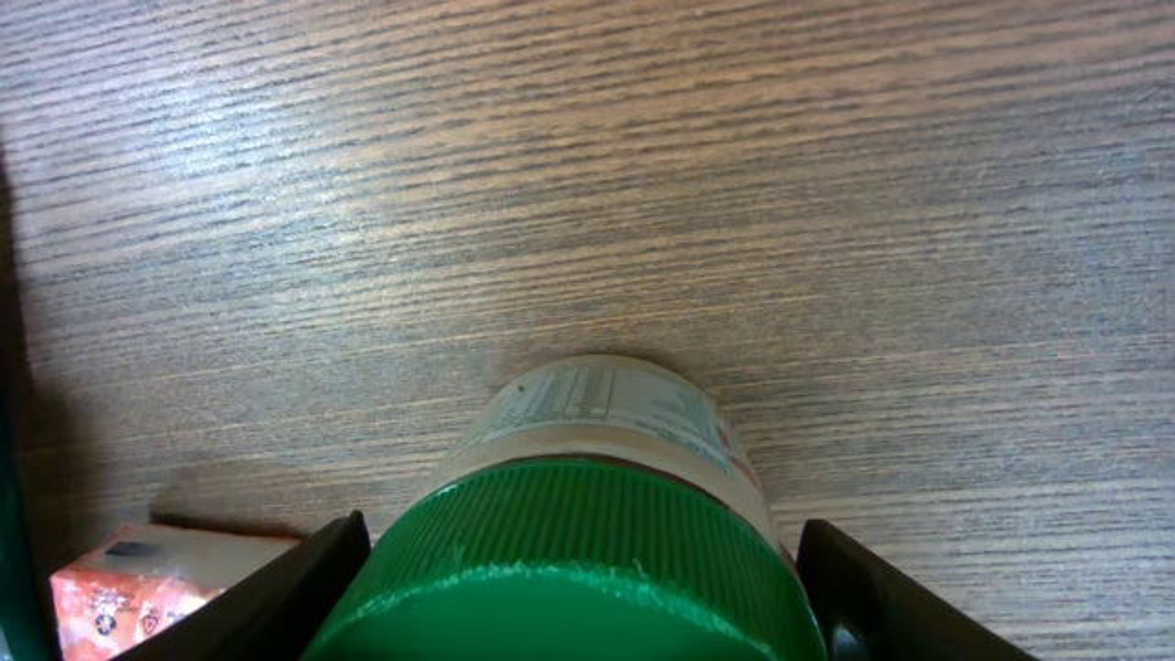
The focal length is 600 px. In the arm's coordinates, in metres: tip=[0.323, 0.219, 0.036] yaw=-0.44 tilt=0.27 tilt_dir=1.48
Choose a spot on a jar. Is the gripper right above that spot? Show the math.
Jar: at (597, 414)
Where the gripper would land: (600, 441)
Gap right in the image ≈ 0.002 m
Gap up in the image ≈ 0.020 m
Image right, in the arm's axes = (cos(yaw), sin(yaw)) = (cos(-0.44), sin(-0.44)) = (0.905, -0.426)
Image up, in the arm's axes = (-sin(yaw), cos(yaw)) = (0.426, 0.905)
Move = gap right * image right + gap up * image up = 0.002 * (0.905, -0.426) + 0.020 * (0.426, 0.905) = (0.010, 0.017) m
New position = tip + move = (0.323, 0.219) + (0.010, 0.017) = (0.333, 0.236) m
Length of the move = sqrt(0.010^2 + 0.017^2) = 0.01972 m
Lined up (within 0.02 m)? 0.01972 < 0.02, so yes
